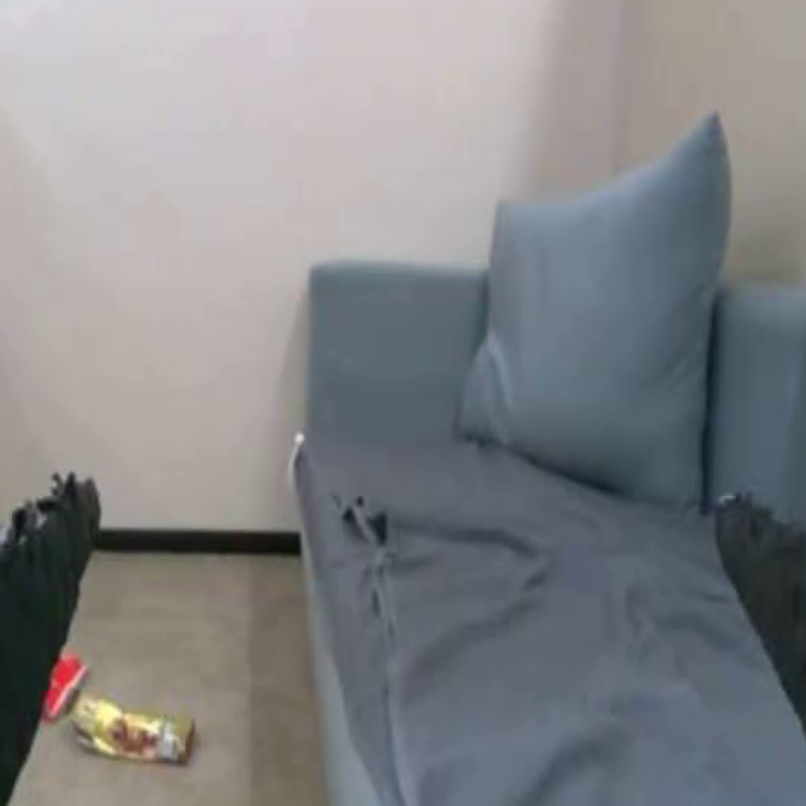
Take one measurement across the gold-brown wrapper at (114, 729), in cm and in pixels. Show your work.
True size ~ 19.8 cm
Edge pixels: (71, 719), (191, 747)
Size in the image = sqrt((191 - 71)**2 + (747 - 719)**2) = 123 px
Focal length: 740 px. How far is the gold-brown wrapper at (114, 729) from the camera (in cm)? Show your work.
Distance from the camera = focal length * true size / size in the image = 740 * 19.8 / 123 = 119.1 cm
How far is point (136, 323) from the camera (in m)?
1.85
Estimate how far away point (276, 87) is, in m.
1.79
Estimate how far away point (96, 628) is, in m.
1.55
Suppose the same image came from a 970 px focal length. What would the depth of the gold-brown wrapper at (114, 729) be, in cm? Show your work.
Distance from the camera = focal length * true size / size in the image = 970 * 19.8 / 123 = 156.1 cm
